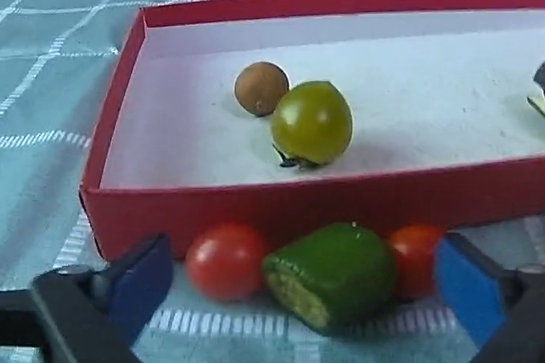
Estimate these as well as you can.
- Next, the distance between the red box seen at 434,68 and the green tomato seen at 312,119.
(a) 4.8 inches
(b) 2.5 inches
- (a)
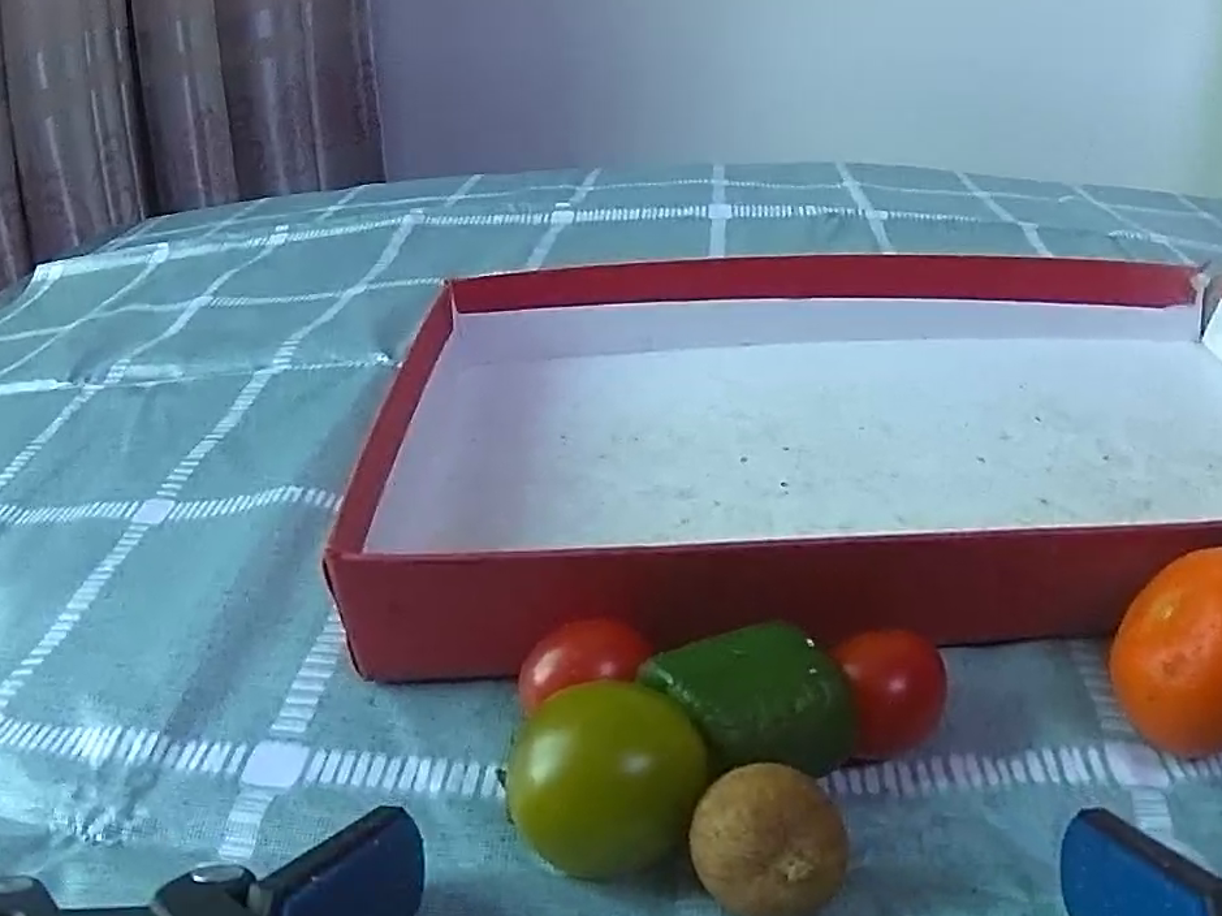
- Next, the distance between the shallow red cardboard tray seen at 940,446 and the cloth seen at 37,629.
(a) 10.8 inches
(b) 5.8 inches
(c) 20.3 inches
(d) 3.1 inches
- (a)
